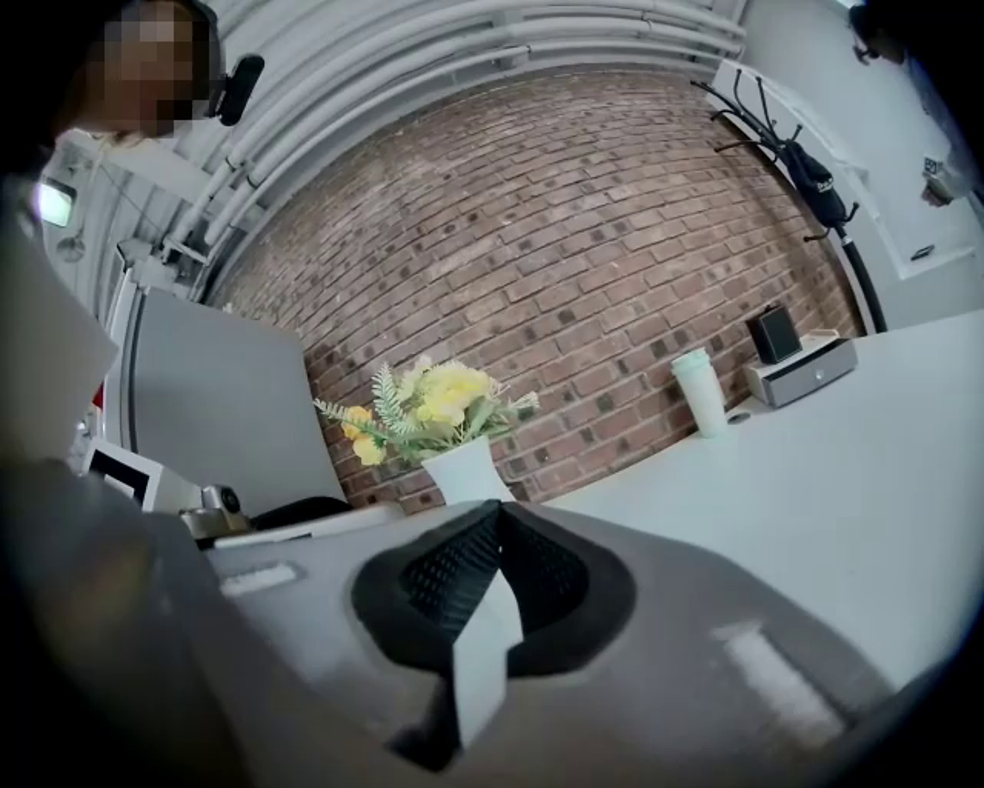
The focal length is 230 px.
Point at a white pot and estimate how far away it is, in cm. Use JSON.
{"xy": [466, 474], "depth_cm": 22.8}
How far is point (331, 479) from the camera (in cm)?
57.5
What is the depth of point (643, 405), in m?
0.530
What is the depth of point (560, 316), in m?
0.575
